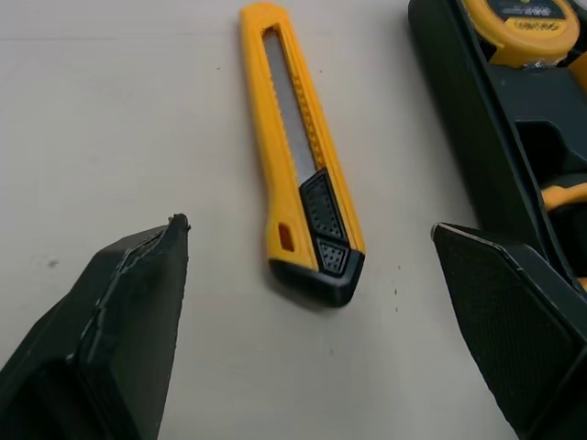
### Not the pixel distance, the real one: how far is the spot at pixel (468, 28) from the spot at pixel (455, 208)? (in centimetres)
8.6

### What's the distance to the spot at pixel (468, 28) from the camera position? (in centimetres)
16.5

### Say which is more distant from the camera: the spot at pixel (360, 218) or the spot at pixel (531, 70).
spot at pixel (531, 70)

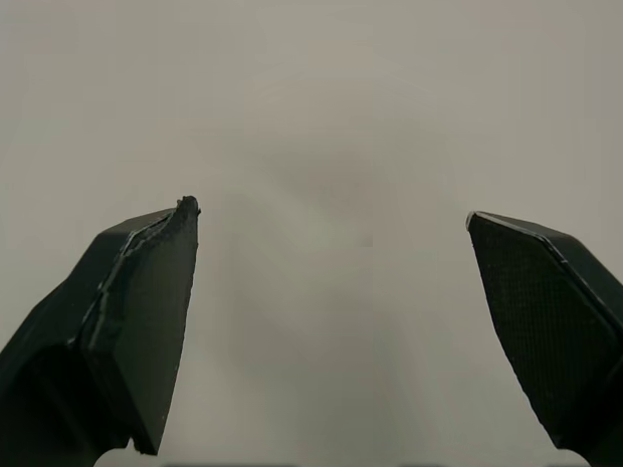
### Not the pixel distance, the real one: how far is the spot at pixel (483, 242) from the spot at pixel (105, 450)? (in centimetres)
8.6

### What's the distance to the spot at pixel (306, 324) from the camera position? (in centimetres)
12.0

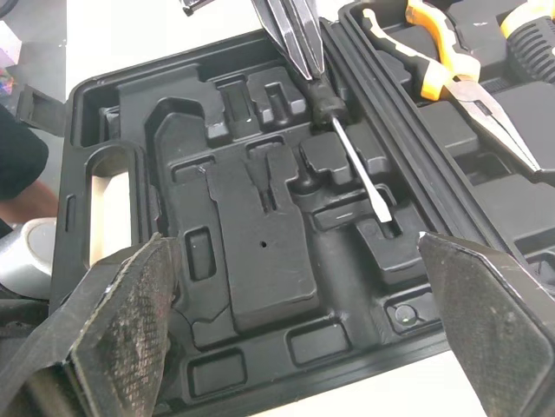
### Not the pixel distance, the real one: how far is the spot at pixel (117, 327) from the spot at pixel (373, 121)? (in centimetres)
17.0

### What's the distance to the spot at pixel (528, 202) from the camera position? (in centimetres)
15.5

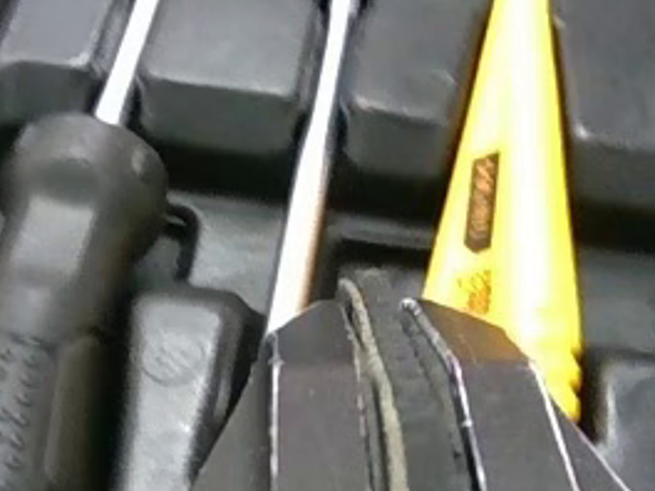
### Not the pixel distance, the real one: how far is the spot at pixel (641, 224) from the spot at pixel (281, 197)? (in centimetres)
4.8

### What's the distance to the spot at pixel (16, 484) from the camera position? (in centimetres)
9.3

